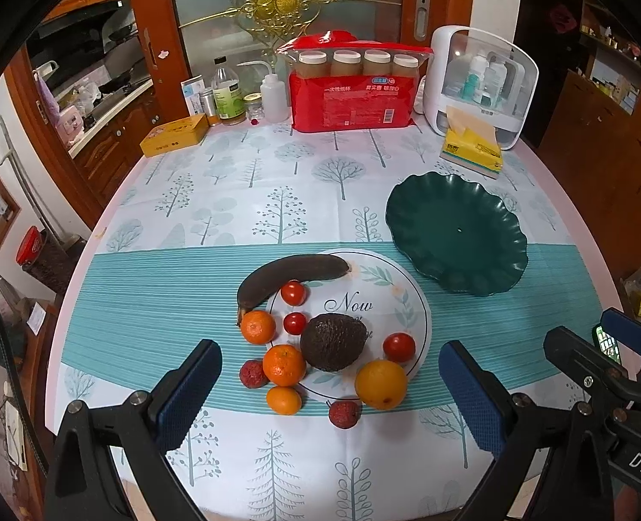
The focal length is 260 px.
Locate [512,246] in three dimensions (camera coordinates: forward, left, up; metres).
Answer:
(0.332, -0.298, 0.024)

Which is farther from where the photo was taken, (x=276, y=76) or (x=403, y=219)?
(x=276, y=76)

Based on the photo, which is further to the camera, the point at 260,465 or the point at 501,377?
the point at 501,377

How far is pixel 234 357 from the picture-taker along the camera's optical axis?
0.283 meters

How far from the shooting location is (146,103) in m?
1.302

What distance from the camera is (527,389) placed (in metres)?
0.229

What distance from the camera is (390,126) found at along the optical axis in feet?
1.829

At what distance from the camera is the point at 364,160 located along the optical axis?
485 mm

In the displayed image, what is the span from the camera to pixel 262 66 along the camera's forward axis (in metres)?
0.499

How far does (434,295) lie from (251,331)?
8.97 inches

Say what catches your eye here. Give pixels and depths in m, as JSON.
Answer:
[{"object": "dark banana", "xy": [286, 271], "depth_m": 0.314}, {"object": "empty dark green scalloped plate", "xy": [457, 230], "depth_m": 0.367}, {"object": "avocado", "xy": [333, 341], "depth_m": 0.237}, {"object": "round printed mat", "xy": [384, 286], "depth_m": 0.328}, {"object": "yellow tin", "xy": [174, 134], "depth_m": 0.540}, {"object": "yellow tissue pack", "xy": [472, 151], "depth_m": 0.437}]

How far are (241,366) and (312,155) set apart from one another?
405 millimetres

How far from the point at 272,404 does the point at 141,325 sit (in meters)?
0.225

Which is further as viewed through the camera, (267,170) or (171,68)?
(171,68)

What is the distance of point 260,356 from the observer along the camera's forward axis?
0.284m

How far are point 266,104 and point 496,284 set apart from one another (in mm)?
619

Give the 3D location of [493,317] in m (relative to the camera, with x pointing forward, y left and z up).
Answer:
(0.292, -0.230, -0.075)

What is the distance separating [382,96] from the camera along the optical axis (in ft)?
1.574
